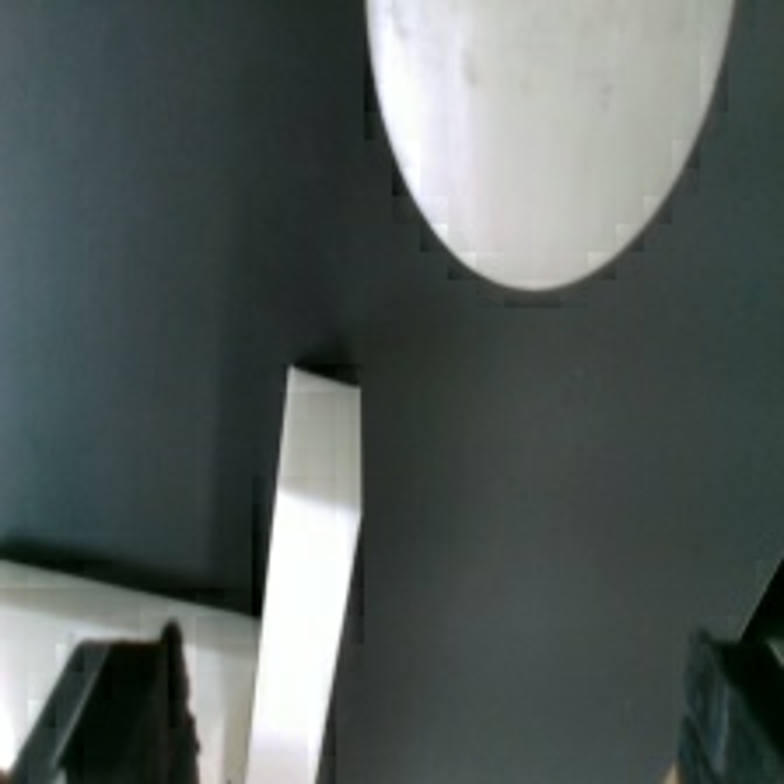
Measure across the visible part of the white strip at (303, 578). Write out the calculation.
Physical size ≈ 2.1 cm
Edges: (266, 574), (349, 583)
Size in pixels = √((349 - 266)² + (583 - 574)²) = 83 px
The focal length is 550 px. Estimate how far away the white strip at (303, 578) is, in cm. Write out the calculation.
Depth = focal length · physical size / size in pixels = 550 · 2.1 / 83 = 13.9 cm
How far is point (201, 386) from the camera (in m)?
0.156
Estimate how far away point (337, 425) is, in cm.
14.9
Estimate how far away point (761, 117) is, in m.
0.142
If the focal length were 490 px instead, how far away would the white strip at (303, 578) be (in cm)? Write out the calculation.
Depth = focal length · physical size / size in pixels = 490 · 2.1 / 83 = 12.4 cm
